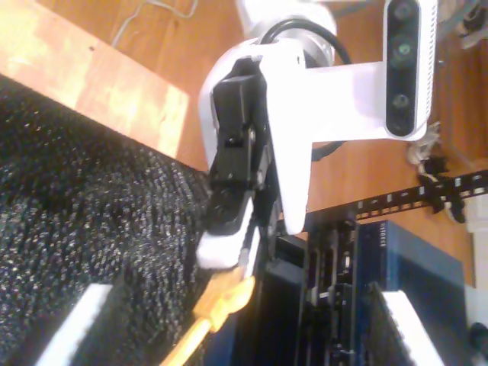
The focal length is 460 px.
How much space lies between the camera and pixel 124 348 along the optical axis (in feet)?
1.855

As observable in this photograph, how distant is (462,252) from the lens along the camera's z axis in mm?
3346

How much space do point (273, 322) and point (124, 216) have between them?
0.865 ft

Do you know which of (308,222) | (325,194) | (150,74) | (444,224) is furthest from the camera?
(444,224)

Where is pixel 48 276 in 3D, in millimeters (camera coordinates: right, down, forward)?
(-223, 105, 519)

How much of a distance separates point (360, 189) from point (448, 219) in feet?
3.216

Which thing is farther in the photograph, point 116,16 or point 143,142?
point 116,16

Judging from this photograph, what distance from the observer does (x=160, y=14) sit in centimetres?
196.8

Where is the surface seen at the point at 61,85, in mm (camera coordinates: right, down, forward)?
(-271, -138, 674)

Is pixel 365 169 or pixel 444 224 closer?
pixel 365 169

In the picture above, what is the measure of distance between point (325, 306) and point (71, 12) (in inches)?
60.38

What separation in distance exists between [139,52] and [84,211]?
142.3 cm

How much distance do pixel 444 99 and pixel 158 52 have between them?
88.68 inches

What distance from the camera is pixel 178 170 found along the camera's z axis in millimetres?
668

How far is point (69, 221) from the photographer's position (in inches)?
21.46

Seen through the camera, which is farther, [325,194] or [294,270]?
[325,194]

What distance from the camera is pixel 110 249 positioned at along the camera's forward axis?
574 millimetres

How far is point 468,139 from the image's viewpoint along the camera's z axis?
3470 millimetres

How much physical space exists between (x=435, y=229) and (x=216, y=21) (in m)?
1.981

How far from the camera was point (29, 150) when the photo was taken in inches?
20.83

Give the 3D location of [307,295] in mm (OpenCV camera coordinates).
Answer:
(81, 158, 650)

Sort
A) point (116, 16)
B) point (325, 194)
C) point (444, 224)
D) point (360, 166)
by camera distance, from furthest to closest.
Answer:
point (444, 224) > point (360, 166) > point (325, 194) > point (116, 16)

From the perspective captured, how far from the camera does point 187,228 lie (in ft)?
2.155
